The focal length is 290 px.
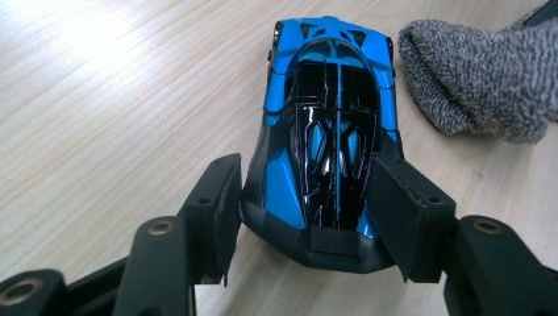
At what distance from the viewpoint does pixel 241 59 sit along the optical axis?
18.1 centimetres

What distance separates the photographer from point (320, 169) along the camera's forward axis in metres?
0.09

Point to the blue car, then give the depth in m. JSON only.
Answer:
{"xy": [329, 124], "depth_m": 0.099}

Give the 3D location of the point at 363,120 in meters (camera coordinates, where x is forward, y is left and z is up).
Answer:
(0.102, -0.030, 0.014)

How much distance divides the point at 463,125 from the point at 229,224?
13.7cm

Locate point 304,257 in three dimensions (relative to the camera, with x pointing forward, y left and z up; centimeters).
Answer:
(8.0, -0.7, -2.8)

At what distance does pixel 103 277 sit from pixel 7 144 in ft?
0.43

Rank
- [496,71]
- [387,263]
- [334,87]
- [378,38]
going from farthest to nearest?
[378,38]
[496,71]
[334,87]
[387,263]

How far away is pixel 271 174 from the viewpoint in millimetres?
94

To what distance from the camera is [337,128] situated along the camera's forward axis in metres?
0.10

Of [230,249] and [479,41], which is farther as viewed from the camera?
[479,41]

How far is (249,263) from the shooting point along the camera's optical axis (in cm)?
12.2

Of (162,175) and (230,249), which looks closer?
(230,249)

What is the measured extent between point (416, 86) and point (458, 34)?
0.03m

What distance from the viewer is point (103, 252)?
0.396 feet

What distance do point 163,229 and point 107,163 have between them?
9.6 centimetres

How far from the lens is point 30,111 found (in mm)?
153

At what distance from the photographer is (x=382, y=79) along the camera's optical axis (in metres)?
0.13
